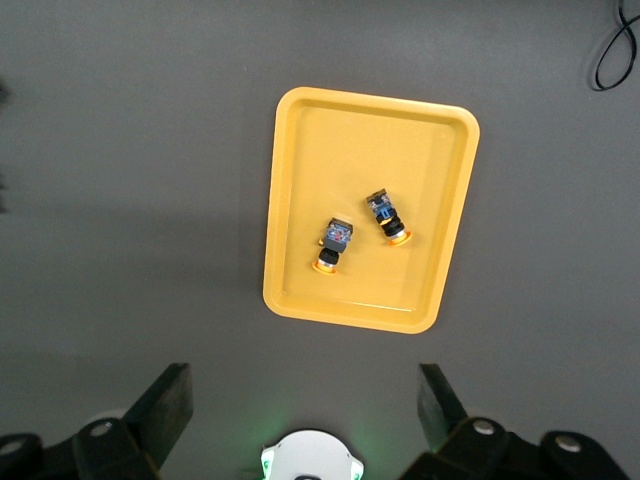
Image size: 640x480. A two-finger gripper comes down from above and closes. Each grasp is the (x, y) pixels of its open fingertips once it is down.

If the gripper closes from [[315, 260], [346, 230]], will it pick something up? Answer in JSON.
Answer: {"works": false, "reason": "too_narrow"}

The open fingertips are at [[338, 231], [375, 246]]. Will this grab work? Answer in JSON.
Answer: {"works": false, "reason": "finger_hits_object"}

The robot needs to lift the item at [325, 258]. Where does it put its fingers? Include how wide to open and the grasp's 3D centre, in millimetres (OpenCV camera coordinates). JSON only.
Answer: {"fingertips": [[313, 237], [349, 251]], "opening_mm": 57, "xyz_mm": [13, 5, 578]}

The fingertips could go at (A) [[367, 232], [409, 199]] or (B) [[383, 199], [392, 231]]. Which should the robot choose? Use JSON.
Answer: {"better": "A", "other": "too_narrow"}

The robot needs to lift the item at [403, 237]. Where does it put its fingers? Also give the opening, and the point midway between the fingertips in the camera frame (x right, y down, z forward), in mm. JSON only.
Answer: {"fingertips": [[372, 224], [403, 207]], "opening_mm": 50, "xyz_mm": [93, -36, 556]}

